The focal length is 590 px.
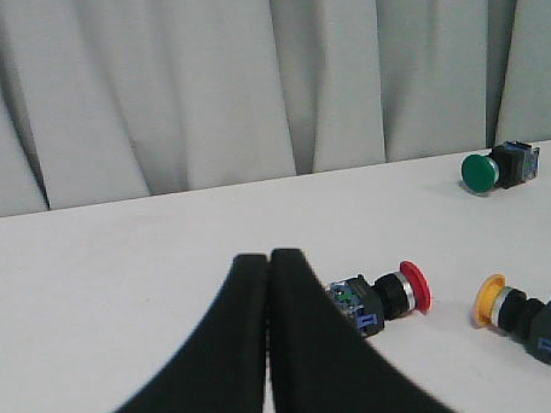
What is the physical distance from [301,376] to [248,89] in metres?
0.555

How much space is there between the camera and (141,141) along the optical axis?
2.110 ft

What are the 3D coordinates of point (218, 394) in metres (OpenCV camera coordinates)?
(-0.007, 0.023, 0.075)

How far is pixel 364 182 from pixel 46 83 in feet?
1.116

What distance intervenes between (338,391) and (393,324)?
37.3 cm

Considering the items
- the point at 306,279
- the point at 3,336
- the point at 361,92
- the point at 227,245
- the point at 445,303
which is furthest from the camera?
the point at 361,92

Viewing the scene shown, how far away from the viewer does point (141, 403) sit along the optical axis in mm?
73

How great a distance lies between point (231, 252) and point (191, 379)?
47.1cm

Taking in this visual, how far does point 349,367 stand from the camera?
0.261 feet

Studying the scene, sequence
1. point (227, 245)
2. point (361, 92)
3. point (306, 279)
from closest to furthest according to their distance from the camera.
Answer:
1. point (306, 279)
2. point (227, 245)
3. point (361, 92)

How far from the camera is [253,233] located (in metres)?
0.574

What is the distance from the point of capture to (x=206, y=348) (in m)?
0.086

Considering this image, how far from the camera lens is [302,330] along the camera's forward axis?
9.0 cm

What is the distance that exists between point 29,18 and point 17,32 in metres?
0.018

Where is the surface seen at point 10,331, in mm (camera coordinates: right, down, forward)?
(-209, 98, 485)

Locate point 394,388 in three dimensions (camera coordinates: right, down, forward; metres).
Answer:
(0.015, 0.022, 0.075)

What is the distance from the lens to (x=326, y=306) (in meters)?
0.097

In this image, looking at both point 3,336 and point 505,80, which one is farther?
point 505,80

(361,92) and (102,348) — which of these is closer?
(102,348)

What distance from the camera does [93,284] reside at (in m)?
0.529

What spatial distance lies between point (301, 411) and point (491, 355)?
360mm

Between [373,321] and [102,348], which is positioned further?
[102,348]

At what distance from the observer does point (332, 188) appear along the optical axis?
63.5 centimetres
